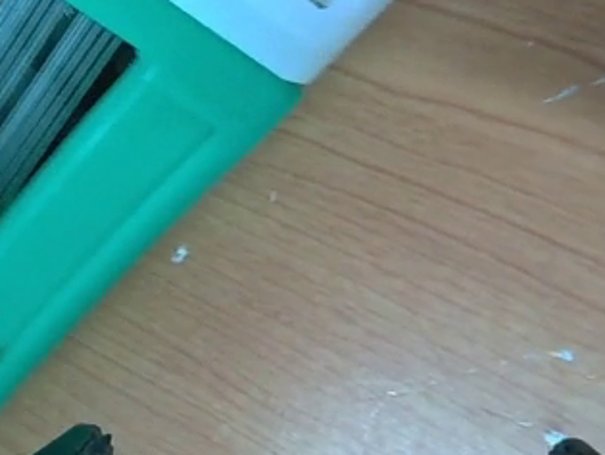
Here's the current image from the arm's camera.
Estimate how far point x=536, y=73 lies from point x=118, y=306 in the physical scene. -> Around 13.1 centimetres.
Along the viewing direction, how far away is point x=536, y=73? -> Roughly 14.9 centimetres from the viewpoint.
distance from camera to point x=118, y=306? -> 21.5 centimetres or so.
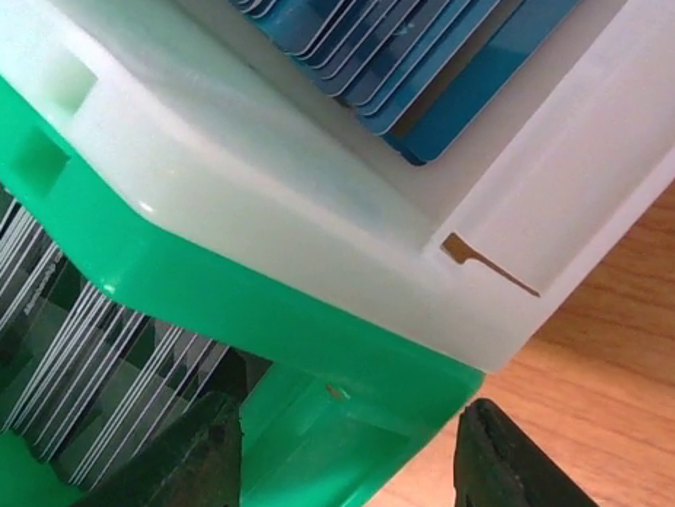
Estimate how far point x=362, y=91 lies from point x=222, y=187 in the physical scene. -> Around 5.3 centimetres.
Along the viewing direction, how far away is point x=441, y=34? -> Roughly 10.1 centimetres from the viewpoint.
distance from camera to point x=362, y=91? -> 10.6 centimetres or so.
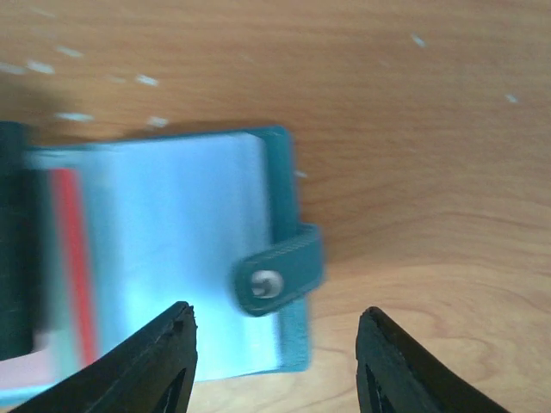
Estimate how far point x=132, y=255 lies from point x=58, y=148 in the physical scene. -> Around 5.6 centimetres.
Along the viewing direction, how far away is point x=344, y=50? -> Roughly 14.3 centimetres from the viewpoint.
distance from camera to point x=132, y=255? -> 13.1 centimetres or so.
